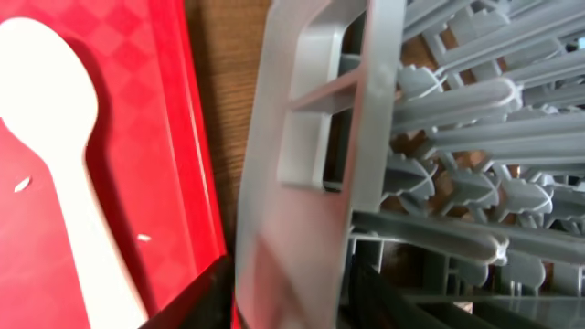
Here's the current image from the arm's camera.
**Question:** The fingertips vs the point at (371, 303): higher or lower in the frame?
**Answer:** higher

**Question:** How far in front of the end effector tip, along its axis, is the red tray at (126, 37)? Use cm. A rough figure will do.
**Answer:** approximately 8 cm

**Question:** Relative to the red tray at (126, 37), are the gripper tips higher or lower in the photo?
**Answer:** lower

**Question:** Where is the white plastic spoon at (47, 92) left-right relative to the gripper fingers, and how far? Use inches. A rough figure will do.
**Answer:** left by 4 in

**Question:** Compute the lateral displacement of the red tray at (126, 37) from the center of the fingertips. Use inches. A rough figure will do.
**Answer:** left by 3 in

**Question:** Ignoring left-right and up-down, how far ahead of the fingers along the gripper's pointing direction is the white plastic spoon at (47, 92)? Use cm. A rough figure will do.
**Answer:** approximately 5 cm

